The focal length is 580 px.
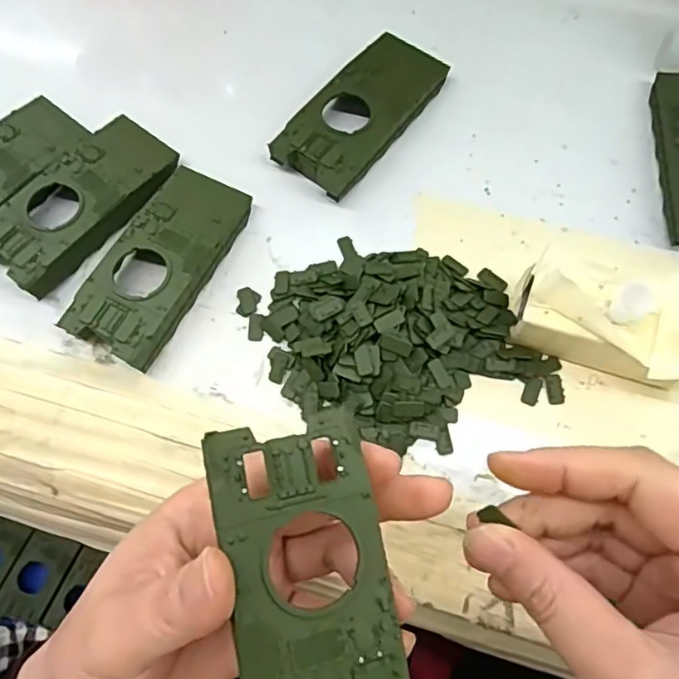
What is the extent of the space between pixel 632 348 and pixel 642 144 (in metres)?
0.138

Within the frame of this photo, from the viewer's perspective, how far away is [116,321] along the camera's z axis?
271mm

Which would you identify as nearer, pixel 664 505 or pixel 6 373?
pixel 664 505

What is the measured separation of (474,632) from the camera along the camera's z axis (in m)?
0.241

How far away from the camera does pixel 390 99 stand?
0.310m

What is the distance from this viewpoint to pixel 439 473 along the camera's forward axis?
0.863 ft

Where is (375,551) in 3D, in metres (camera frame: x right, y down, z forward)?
(0.011, 0.062, 0.170)

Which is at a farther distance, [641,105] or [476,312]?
[641,105]

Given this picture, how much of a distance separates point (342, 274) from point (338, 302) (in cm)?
2.1

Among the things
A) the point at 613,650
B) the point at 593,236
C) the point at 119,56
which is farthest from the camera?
the point at 119,56

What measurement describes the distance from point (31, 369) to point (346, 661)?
0.209m

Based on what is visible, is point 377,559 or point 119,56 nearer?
point 377,559

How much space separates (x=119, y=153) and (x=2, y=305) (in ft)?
0.325

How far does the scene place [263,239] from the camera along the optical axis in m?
0.306

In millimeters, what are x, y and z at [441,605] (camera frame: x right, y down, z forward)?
(43, 113, 245)

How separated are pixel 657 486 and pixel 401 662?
0.289 ft

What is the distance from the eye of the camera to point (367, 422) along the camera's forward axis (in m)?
0.267

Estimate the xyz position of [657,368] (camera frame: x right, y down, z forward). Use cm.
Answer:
(13.2, 1.2, 24.0)

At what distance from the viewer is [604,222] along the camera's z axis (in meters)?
0.302

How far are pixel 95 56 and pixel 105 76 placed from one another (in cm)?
1.6

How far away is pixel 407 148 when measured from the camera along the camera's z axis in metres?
0.321

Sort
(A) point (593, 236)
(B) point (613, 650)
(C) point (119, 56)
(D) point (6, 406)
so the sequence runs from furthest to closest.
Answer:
(C) point (119, 56)
(A) point (593, 236)
(D) point (6, 406)
(B) point (613, 650)

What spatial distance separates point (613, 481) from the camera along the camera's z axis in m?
0.168
